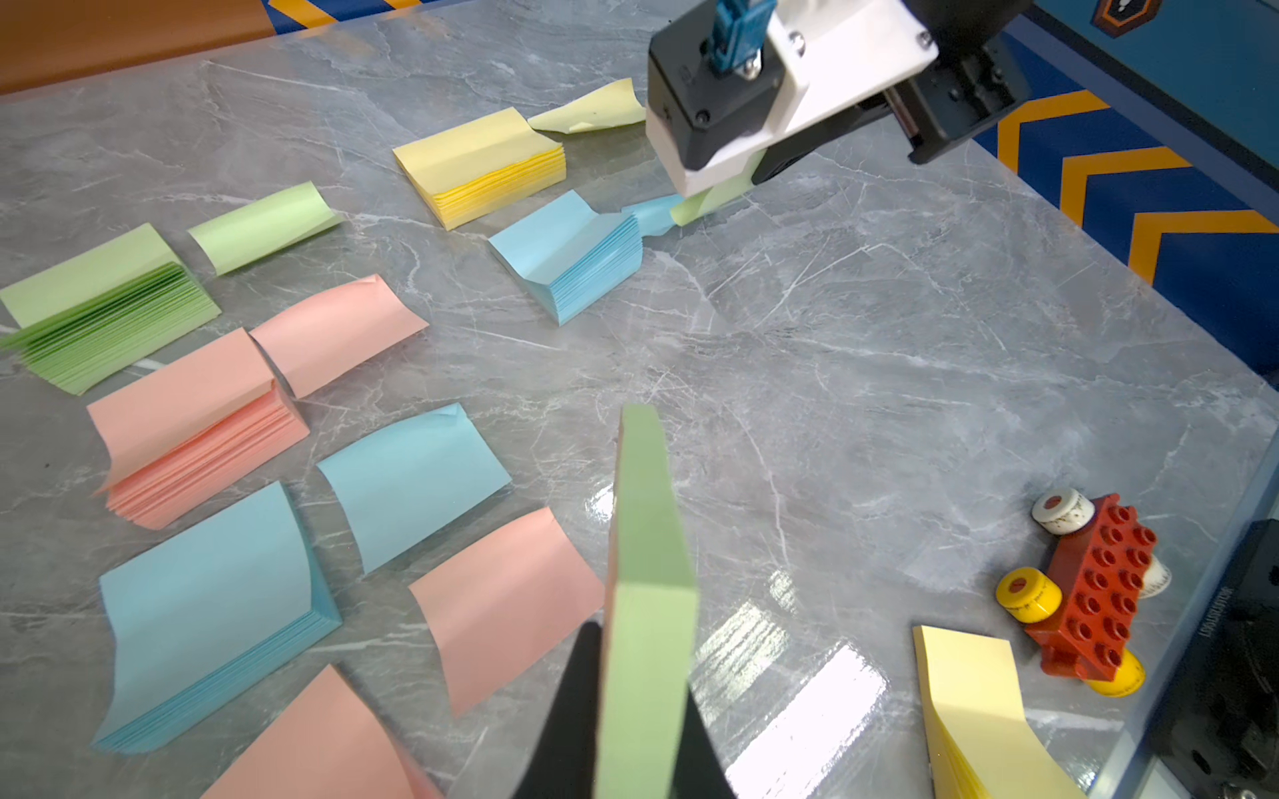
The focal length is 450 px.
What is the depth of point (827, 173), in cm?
40.2
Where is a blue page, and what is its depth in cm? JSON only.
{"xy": [420, 470], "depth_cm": 24.0}
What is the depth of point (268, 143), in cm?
32.7
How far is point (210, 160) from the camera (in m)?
0.314
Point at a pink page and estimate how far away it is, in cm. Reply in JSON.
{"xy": [508, 597], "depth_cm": 22.5}
